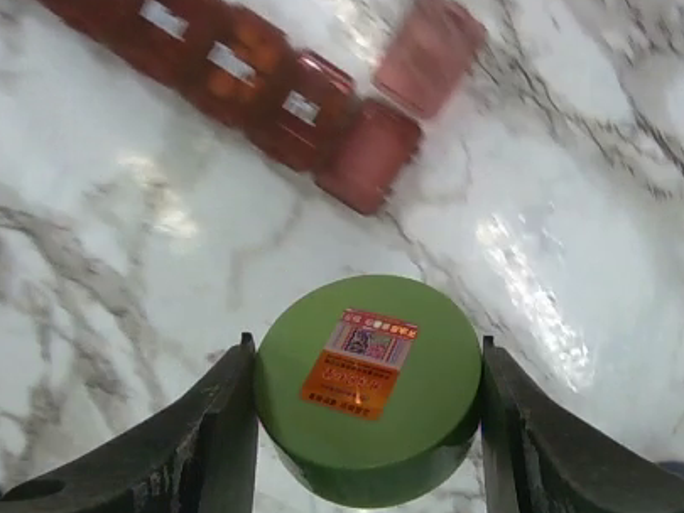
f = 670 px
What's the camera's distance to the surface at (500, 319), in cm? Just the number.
26.3
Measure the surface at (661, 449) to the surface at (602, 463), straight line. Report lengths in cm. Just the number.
21.6
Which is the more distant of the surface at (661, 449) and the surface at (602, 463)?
surface at (661, 449)
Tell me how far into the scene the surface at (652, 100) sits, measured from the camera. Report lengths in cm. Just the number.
25.2
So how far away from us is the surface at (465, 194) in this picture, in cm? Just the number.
26.1
